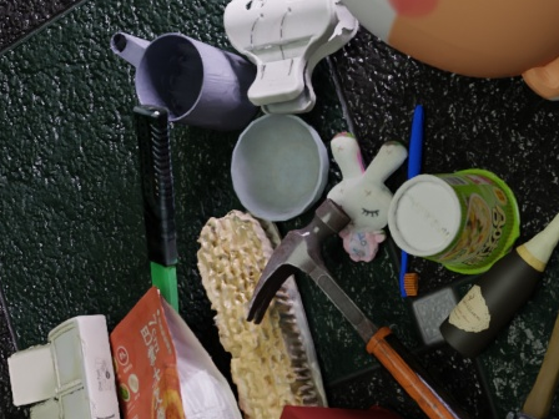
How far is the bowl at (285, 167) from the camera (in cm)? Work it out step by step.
Edges: (279, 113), (279, 222)
Real span ≈ 10.8 cm
Apparent span = 222 - 113 = 109 px
Focal length ≈ 1140 px
Depth = focal length × real span / apparent span = 1140 × 10.8 / 109 = 113.0 cm
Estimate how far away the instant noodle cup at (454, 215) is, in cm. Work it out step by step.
Edges: (388, 221), (519, 221)
Real span ≈ 11.8 cm
Apparent span = 519 - 388 = 131 px
Depth = focal length × real span / apparent span = 1140 × 11.8 / 131 = 102.7 cm
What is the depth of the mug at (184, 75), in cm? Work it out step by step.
Edges: (110, 48), (255, 75)
Real span ≈ 14.8 cm
Apparent span = √((255 - 110)² + (75 - 48)²) = 147 px
Depth = focal length × real span / apparent span = 1140 × 14.8 / 147 = 114.8 cm
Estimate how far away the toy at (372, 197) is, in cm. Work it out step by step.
Edges: (386, 142), (363, 262)
Real span ≈ 11.8 cm
Apparent span = √((386 - 363)² + (262 - 142)²) = 122 px
Depth = focal length × real span / apparent span = 1140 × 11.8 / 122 = 110.3 cm
